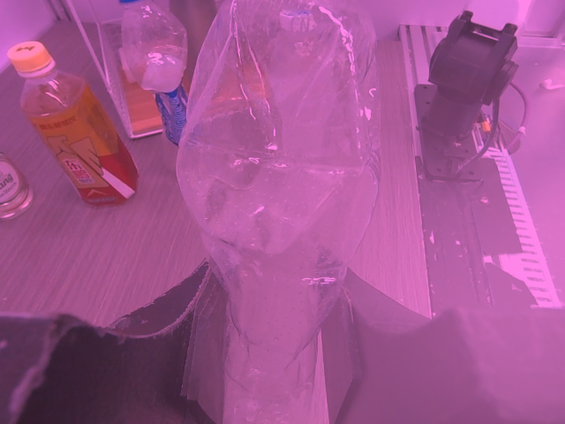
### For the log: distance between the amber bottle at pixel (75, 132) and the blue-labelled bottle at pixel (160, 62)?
0.108 m

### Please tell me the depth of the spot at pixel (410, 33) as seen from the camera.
0.669 m

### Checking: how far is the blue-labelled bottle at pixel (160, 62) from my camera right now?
0.331 m

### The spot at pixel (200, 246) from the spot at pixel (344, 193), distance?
0.331 m

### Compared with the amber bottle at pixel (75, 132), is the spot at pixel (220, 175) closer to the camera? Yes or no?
Yes

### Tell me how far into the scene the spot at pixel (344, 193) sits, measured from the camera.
0.080 m

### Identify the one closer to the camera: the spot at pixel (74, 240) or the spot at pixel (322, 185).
The spot at pixel (322, 185)

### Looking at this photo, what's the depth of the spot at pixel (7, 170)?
0.384 m

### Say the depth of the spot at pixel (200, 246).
0.390 m

